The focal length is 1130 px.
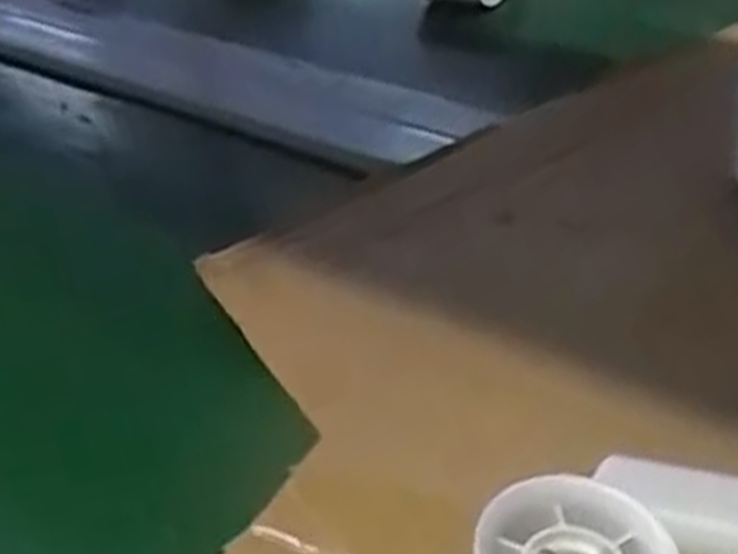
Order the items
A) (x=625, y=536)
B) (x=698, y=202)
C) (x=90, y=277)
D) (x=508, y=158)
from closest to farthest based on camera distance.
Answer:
(x=625, y=536) → (x=698, y=202) → (x=508, y=158) → (x=90, y=277)

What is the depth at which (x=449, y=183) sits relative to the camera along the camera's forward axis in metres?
0.588

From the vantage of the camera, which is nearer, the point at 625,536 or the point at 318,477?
the point at 625,536

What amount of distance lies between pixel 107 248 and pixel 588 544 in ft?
2.252

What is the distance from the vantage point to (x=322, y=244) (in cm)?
57.2

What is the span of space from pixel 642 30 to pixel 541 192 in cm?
38.7

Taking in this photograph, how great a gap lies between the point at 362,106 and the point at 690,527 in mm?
497

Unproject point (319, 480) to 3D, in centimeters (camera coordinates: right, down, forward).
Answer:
(-2.0, 8.4, 47.1)

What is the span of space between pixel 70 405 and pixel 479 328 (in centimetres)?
61.8

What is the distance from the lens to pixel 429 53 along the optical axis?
2.758 feet

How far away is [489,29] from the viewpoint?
834 millimetres

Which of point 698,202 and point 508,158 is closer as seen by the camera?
point 698,202

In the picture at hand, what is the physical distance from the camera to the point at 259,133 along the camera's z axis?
723mm

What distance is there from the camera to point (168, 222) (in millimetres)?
900

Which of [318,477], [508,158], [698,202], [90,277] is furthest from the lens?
[90,277]

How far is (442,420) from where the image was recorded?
0.484 meters

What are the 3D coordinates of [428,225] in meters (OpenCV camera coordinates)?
(0.030, -0.026, 0.564)

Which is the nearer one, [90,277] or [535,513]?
[535,513]

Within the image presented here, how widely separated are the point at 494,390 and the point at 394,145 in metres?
0.287

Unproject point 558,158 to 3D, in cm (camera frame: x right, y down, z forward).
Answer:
(10.0, -6.3, 59.3)

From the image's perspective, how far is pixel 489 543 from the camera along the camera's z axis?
320 mm

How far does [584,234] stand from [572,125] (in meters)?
0.094

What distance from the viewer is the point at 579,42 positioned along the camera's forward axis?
897 mm
